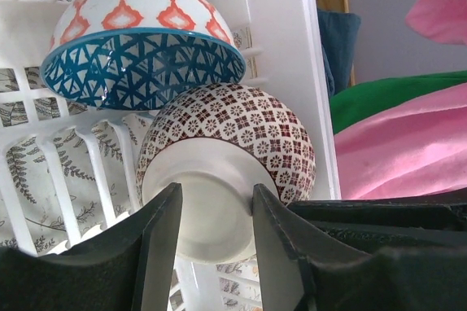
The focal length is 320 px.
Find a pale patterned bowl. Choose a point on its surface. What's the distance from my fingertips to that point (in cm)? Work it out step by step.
Where the fingertips would meet: at (214, 191), depth ≈ 14.9 cm
Pale patterned bowl: at (140, 40), depth ≈ 22.9 cm
Forward = object depth - fingertip depth = 22.9 - 14.9 = 8.0 cm
Right of the fingertips ≈ -5.6 cm
Down from the fingertips ≈ -10.0 cm
Straight-line distance = sqrt(forward^2 + right^2 + down^2) = sqrt(8.0^2 + (-5.6)^2 + (-10.0)^2) = 14.0 cm
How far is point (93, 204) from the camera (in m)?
0.231
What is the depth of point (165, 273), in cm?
11.2
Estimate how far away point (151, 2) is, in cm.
14.6
